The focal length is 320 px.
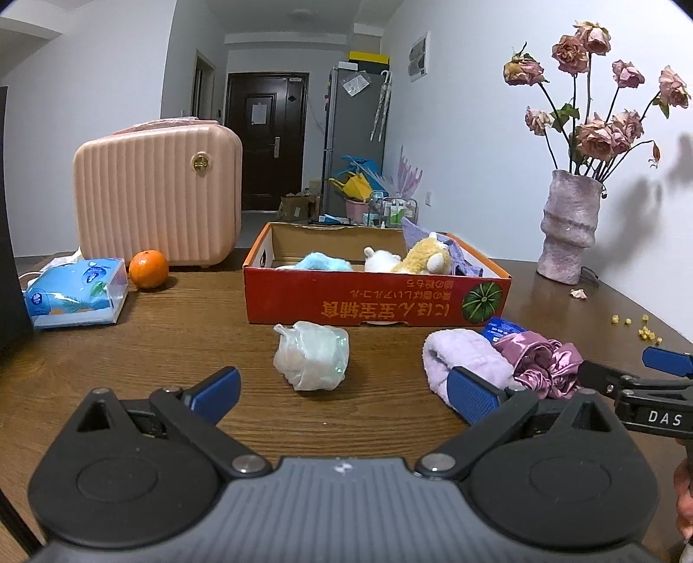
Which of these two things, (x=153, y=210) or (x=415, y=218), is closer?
(x=153, y=210)

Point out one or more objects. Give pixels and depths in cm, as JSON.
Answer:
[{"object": "red box", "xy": [373, 299], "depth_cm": 36.2}, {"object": "blue plush", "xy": [323, 262], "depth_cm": 34.4}]

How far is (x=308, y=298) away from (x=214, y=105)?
416.7cm

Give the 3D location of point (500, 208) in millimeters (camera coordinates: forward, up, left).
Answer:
(1179, 328, -627)

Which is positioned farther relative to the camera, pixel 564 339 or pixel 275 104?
pixel 275 104

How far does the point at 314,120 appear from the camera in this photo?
4210mm

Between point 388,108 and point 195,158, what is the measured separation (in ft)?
9.12

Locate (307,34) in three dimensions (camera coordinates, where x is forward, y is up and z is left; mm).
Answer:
(3370, 3458, 512)

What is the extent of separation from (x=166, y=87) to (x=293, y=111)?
240.3cm

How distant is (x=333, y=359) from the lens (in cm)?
24.7

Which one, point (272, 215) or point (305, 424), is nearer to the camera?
point (305, 424)

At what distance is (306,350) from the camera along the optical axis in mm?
240

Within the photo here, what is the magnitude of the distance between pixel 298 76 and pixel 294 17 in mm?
1051

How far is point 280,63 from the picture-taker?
372.0cm

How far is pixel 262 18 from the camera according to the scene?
2815 millimetres

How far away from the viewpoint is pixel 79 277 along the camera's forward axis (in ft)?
1.00

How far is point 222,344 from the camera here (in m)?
0.32

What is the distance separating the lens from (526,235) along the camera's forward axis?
3.338 feet
